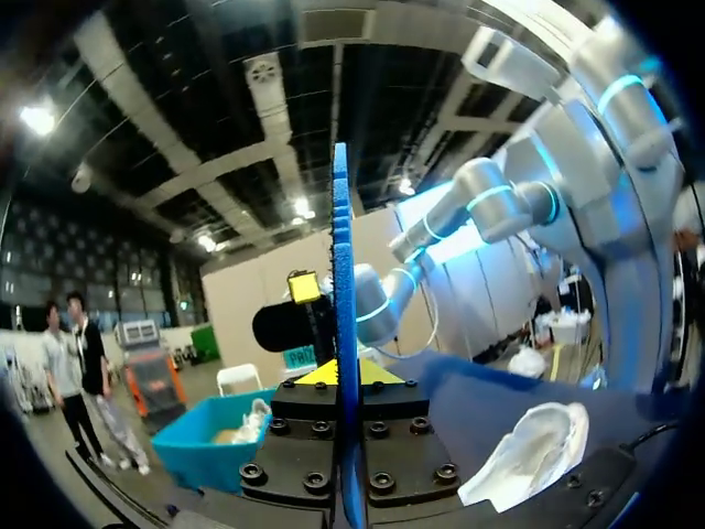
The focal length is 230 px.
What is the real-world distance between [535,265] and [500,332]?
3.110 ft

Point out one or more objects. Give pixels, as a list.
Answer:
- sneaker [533,452]

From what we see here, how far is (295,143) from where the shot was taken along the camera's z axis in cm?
502.1

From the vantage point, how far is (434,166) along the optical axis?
6.58 m

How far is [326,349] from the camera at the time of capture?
0.935ft

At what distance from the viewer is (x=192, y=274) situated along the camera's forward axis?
23.295ft

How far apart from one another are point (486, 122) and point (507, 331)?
582.7cm

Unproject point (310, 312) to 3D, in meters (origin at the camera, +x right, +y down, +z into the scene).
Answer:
(-0.051, 0.053, 0.286)

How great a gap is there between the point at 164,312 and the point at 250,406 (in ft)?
26.49

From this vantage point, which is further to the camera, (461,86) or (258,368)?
(461,86)

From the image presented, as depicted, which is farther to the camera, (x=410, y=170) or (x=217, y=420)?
(x=410, y=170)

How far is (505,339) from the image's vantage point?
2184 mm

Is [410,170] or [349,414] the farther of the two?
[410,170]

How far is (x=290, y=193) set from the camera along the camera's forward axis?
6.49 metres

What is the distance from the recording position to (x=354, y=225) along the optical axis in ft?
7.67

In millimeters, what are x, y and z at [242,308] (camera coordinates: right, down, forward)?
(-1230, 436, 2438)

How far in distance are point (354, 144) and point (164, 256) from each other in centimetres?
749.3

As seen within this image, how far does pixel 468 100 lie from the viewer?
13.777 feet
